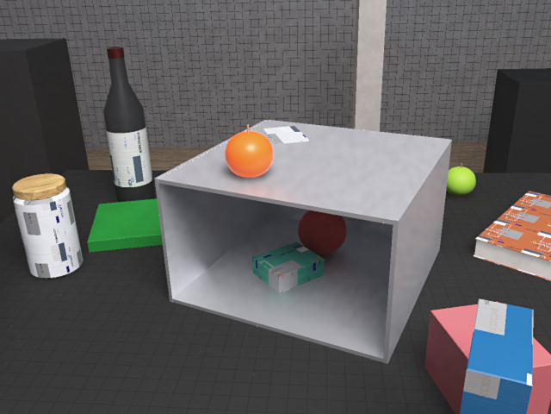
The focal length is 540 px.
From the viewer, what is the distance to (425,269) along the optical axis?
2.598 ft

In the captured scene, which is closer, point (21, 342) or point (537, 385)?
point (537, 385)

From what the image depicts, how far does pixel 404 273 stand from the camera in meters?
0.644

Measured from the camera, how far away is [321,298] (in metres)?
0.762

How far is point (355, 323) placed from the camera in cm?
70.9

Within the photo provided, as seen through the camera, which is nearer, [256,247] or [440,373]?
[440,373]

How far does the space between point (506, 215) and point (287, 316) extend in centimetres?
45.4

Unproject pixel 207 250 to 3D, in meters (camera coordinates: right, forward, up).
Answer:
(-0.105, 0.834, -0.067)

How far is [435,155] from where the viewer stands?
75.4 cm

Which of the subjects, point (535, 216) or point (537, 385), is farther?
point (535, 216)

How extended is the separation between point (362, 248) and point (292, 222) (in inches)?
6.03

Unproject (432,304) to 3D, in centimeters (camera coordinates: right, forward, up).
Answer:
(21.8, 75.3, -13.4)

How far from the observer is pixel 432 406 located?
0.580 metres

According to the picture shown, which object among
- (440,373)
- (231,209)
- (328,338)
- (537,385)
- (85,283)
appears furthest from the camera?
(231,209)

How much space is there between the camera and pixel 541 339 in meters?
0.677

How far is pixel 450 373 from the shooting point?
570 millimetres

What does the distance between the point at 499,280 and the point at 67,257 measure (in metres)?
0.652

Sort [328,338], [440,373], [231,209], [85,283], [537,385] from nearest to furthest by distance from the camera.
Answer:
[537,385] < [440,373] < [328,338] < [85,283] < [231,209]

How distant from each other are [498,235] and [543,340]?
0.227 metres

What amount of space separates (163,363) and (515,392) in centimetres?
42.1

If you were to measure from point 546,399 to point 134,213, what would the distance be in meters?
0.727

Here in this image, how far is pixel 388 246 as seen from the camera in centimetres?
89.7

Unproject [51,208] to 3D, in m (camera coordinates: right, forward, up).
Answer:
(-0.327, 0.792, -0.002)
